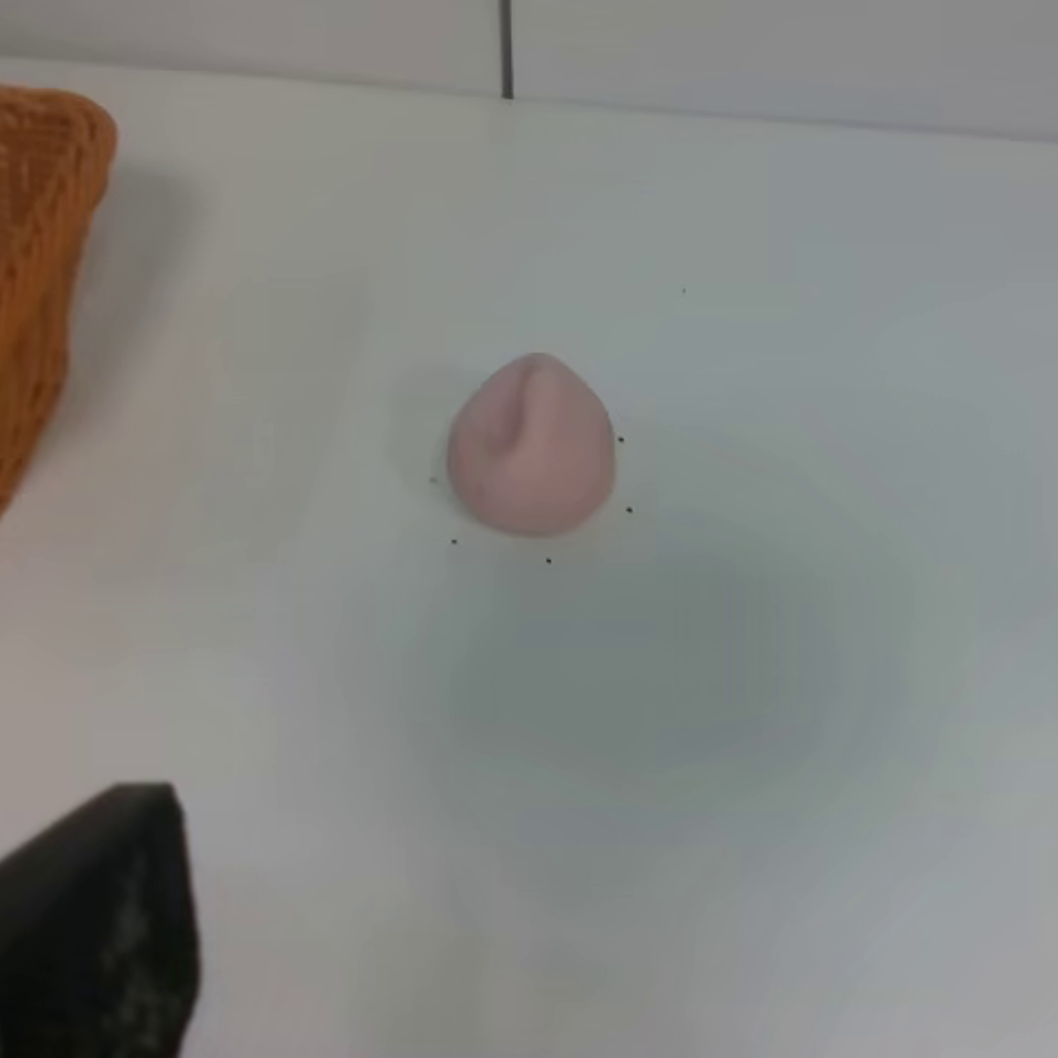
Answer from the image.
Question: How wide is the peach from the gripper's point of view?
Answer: 0.064 metres

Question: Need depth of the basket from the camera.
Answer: 0.450 metres

